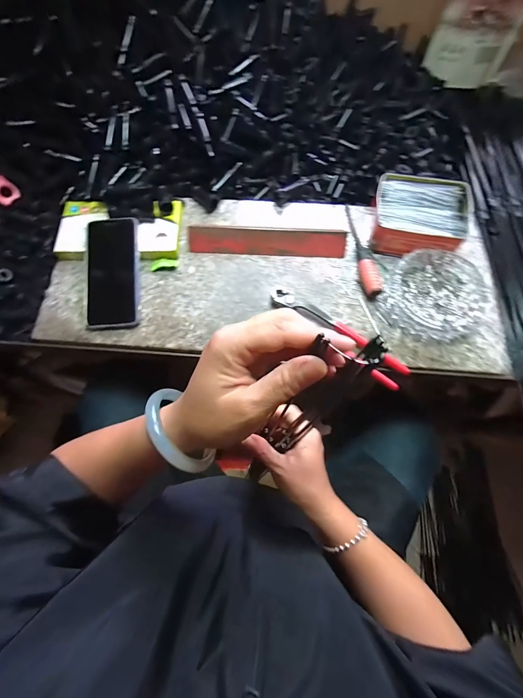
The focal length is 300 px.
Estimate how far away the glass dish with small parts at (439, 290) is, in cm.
40.0
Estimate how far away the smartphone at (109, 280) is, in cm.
41.3
